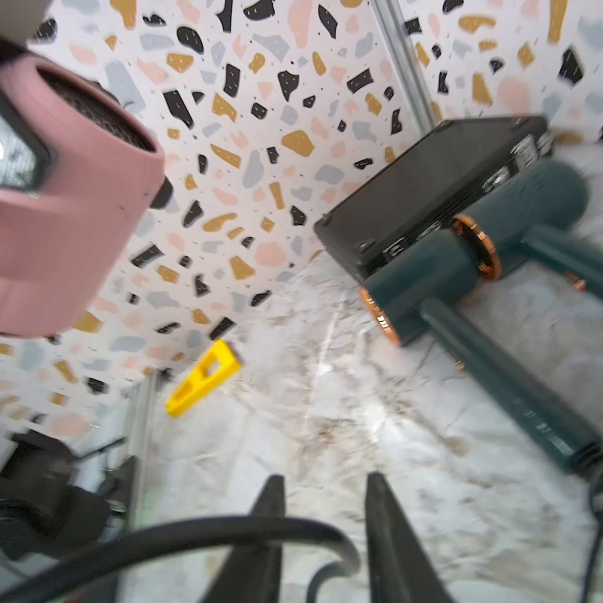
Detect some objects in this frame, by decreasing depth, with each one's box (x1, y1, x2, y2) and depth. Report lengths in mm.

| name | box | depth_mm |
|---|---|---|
| yellow plastic tool | [166, 339, 241, 417] | 516 |
| black box | [314, 116, 553, 281] | 446 |

